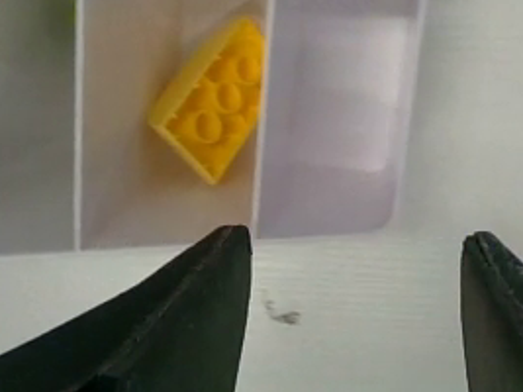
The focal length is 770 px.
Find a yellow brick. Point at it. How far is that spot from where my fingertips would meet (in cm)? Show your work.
Where the fingertips would meet: at (349, 244), depth ≈ 14.9 cm
Yellow brick: at (214, 98), depth ≈ 29.1 cm
Ahead = object depth − fingertip depth = 29.1 − 14.9 = 14.2 cm
Right of the fingertips ≈ -5.7 cm
Down from the fingertips ≈ -3.9 cm
Distance = √(ahead² + right² + down²) = √(14.2² + (-5.7)² + (-3.9)²) = 15.8 cm
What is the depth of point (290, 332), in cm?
35.9
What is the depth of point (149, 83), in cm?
28.3
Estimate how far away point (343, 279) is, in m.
0.352
